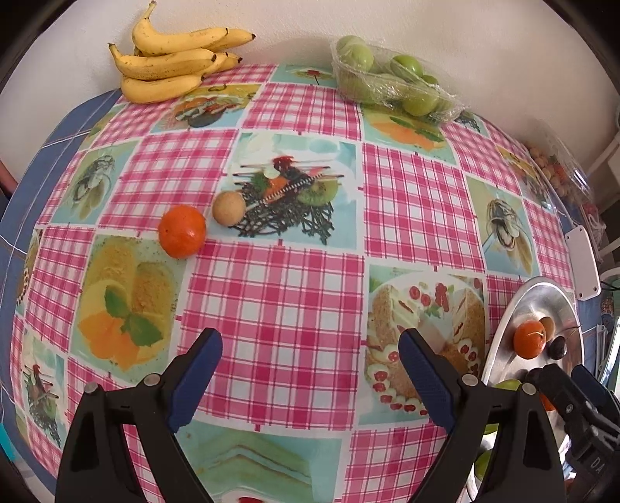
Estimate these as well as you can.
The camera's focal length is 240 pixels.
I'm trying to tell which is farther from the camera, the loose tangerine at (181,231) or pixel (412,139). Answer: Pixel (412,139).
What's the camera's distance to the small tan round fruit at (229,208)? Answer: 0.156 m.
depth of pixel (205,430) Answer: 0.119 m.
Is pixel (421,224) in excess of 0.24 m from the lens? Answer yes or no. Answer: No.
Does the camera see the checked tablecloth at (271,310) at a greater distance than pixel (140,389)? Answer yes or no. Answer: Yes.
Give me the depth of pixel (301,67). Answer: 0.278 m.
How far is pixel (222,431) from where the picture was taken? Answer: 0.121 m.
Find the depth of pixel (250,317). Answer: 0.151 m.
